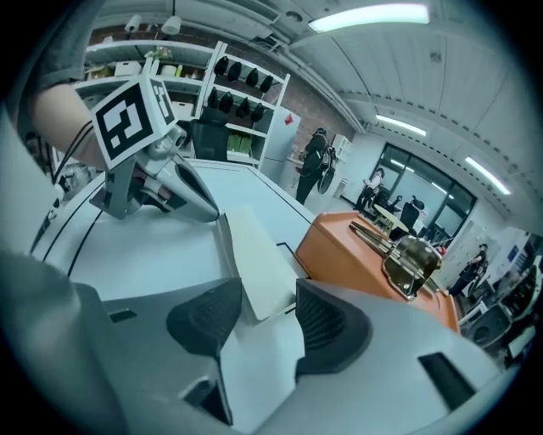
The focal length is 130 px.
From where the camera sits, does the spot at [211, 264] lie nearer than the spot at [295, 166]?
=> yes
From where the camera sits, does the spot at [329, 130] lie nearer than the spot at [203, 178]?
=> no
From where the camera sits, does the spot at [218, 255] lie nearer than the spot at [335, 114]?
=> yes
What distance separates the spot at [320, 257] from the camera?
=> In camera coordinates, the spot at [320, 257] has a depth of 15.2 cm.
